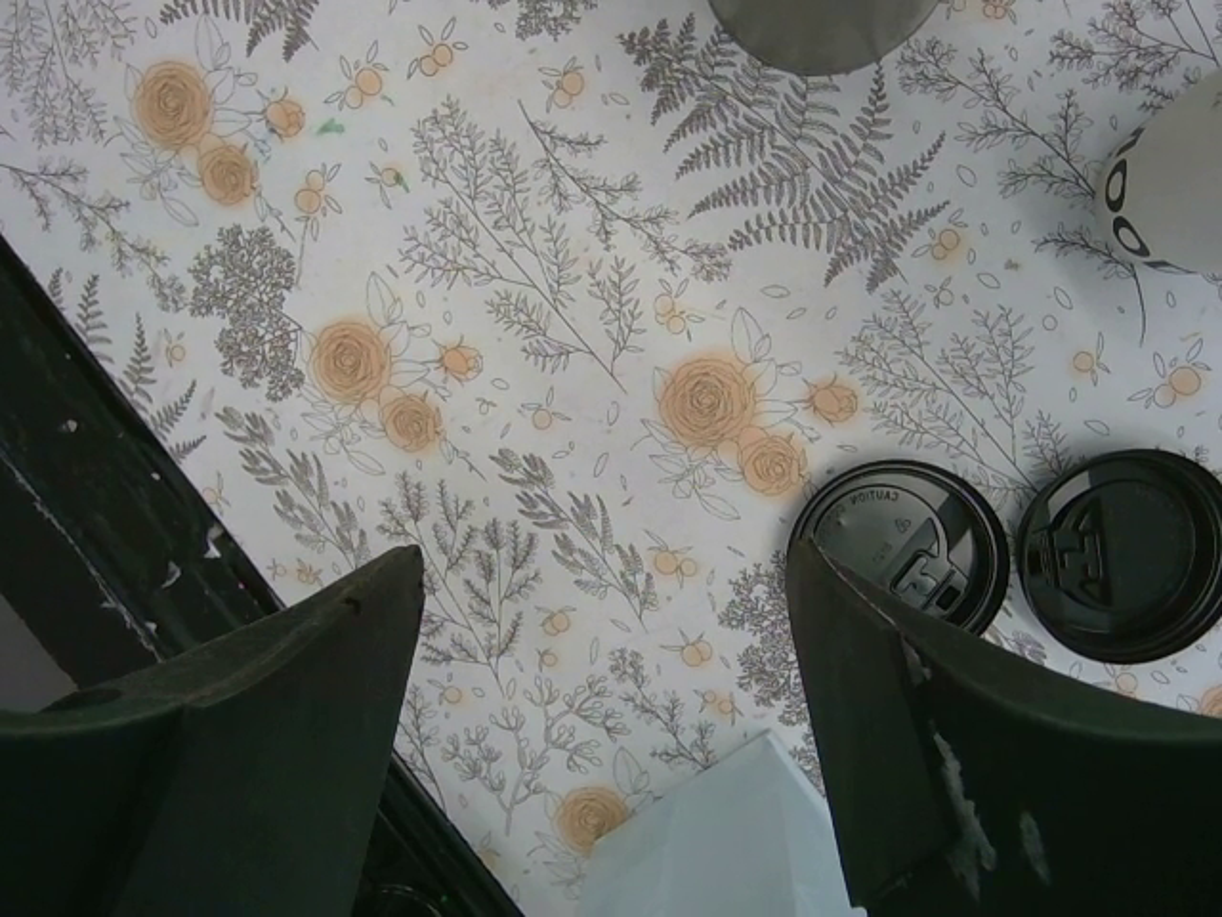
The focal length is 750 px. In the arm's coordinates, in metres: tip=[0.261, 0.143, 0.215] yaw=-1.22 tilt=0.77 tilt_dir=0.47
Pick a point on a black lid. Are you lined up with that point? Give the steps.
Black lid: pixel (909, 526)
Where the gripper would land if lowered straight down: (660, 460)
Gap right in the image ≈ 0.111 m
Gap up in the image ≈ -0.028 m
Image right, in the arm's axes = (cos(yaw), sin(yaw)) = (cos(-1.22), sin(-1.22)) = (0.344, -0.939)
Image up, in the arm's axes = (-sin(yaw), cos(yaw)) = (0.939, 0.344)
Move = gap right · image right + gap up · image up = 0.111 · (0.344, -0.939) + (-0.028) · (0.939, 0.344) = (0.012, -0.114) m
Target = tip + move = (0.261, 0.143) + (0.012, -0.114) = (0.273, 0.029) m
Distance to move = √(0.012² + (-0.114)²) = 0.115 m
Lined up (within 0.02 m)? 0.115 ≥ 0.02, so no
